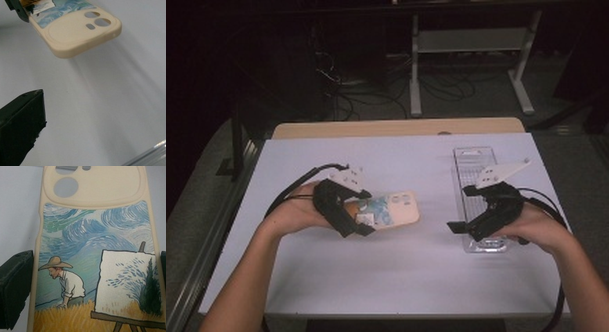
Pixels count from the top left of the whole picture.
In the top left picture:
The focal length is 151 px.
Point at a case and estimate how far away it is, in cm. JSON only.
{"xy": [77, 32], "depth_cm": 15.2}
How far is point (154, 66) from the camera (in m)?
0.264
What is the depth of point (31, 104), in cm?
7.2
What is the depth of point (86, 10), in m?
0.175
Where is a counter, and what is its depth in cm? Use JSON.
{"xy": [112, 96], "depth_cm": 23.8}
